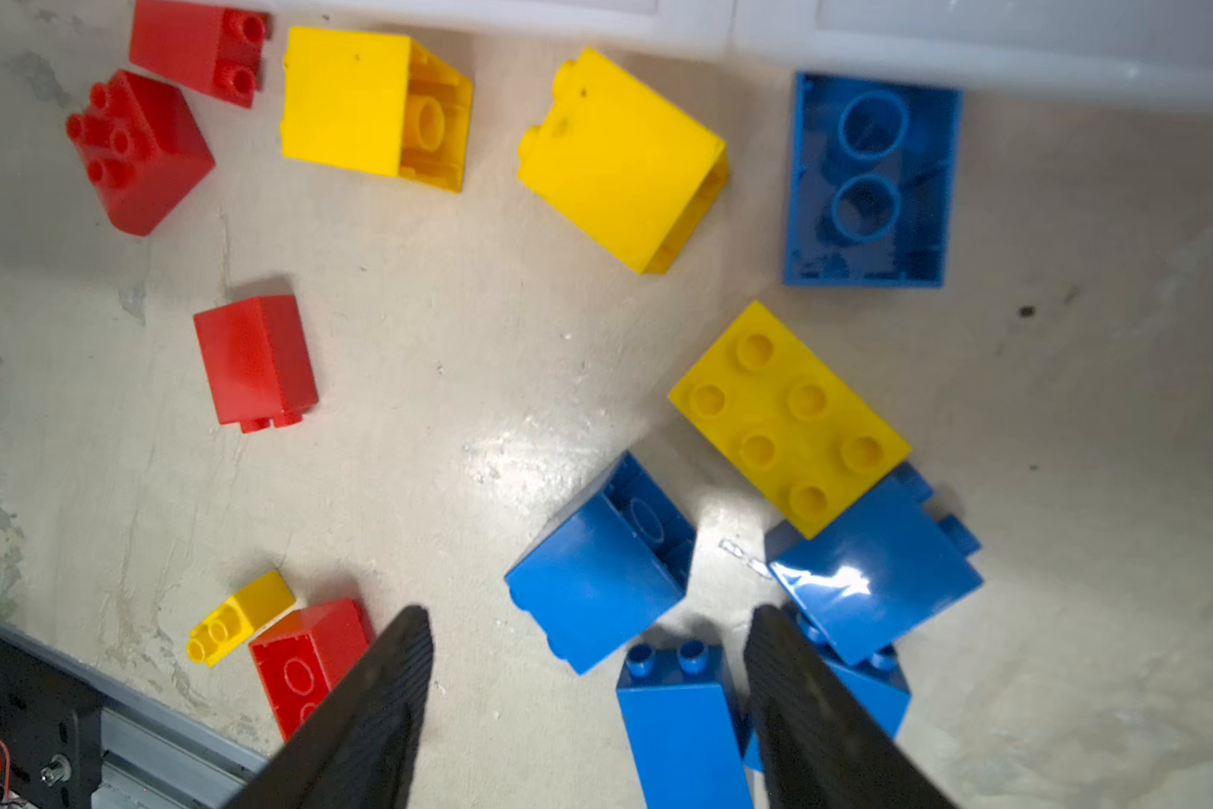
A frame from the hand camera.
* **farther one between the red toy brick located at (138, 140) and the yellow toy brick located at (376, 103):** red toy brick
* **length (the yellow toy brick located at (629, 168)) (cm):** 4.6
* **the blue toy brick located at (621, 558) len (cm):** 4.9
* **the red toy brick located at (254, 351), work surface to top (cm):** 1.5
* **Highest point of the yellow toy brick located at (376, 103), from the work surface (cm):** 3.2
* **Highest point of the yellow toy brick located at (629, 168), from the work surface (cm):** 3.3
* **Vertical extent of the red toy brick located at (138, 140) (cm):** 2.3
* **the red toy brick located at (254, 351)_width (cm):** 3.5
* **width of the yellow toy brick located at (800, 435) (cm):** 3.1
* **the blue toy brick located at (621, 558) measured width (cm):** 3.2
